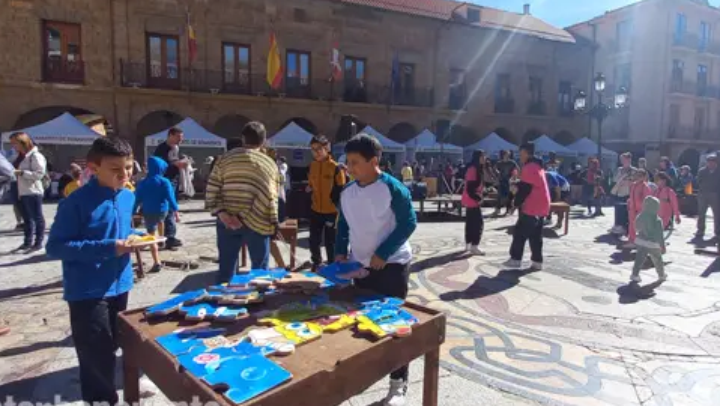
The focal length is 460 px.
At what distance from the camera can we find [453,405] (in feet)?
9.39

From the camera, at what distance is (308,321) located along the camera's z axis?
2.25 metres

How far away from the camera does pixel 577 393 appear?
2981 millimetres

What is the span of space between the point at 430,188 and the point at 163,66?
1203 centimetres

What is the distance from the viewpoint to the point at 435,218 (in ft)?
37.2

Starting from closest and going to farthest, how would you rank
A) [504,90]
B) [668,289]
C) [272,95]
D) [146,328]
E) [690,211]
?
[146,328], [668,289], [690,211], [272,95], [504,90]

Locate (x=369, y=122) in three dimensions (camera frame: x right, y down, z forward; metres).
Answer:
(0.50, -3.95, 22.22)

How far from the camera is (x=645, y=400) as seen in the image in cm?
288

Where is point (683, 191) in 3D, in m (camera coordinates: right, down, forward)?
(9.62, -0.34, 12.94)

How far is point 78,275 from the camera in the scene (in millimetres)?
2340

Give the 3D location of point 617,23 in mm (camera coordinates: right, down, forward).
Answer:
(17387, -12143, 29198)

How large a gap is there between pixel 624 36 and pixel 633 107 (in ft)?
15.7

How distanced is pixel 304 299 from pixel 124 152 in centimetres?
120

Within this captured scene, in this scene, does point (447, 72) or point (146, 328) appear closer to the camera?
point (146, 328)

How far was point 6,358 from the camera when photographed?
346 centimetres

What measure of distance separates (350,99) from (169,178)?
16154mm

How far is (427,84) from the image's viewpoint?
23366 mm

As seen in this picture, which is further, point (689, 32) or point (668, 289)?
point (689, 32)

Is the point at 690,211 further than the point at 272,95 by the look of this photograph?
No

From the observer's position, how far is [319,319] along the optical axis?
2272 mm

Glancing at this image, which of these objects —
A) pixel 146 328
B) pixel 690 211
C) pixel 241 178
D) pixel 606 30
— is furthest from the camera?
pixel 606 30

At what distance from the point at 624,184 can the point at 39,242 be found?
10107mm

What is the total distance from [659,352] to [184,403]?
356cm
